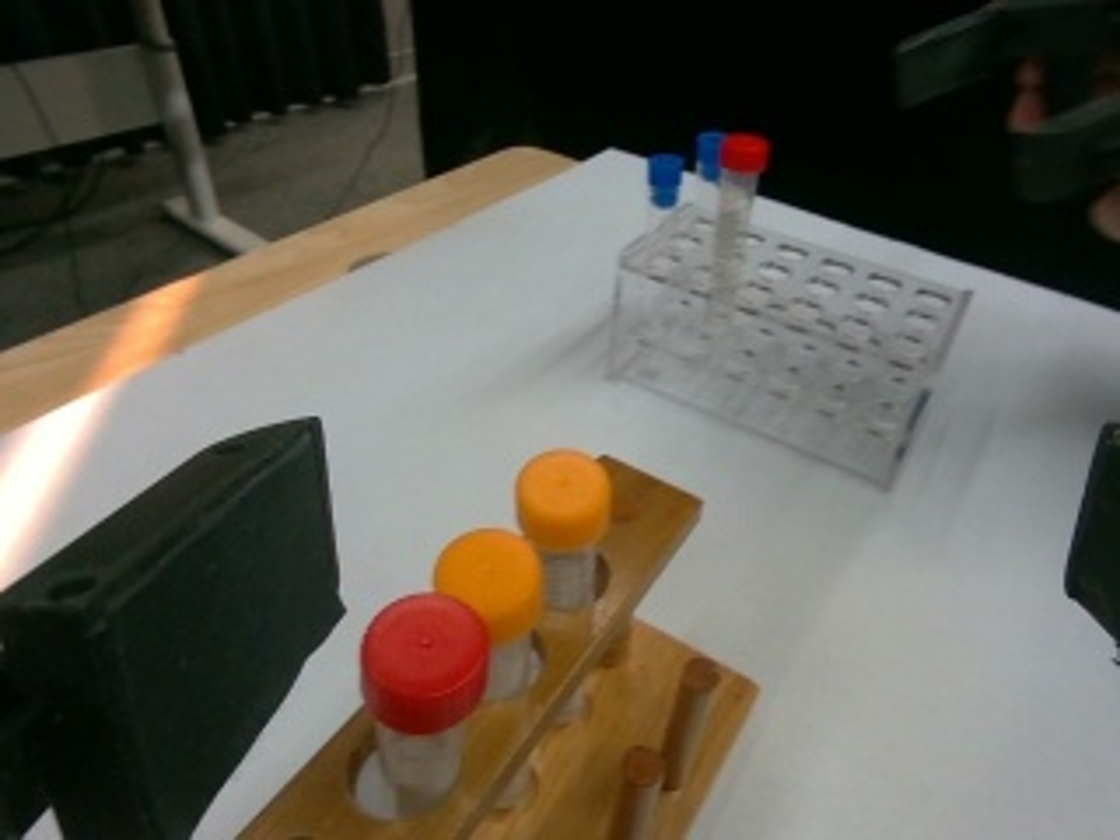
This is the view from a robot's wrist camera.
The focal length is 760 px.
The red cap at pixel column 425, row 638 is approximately 2 cm in width.
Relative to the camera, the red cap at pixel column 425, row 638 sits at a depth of 12 cm.
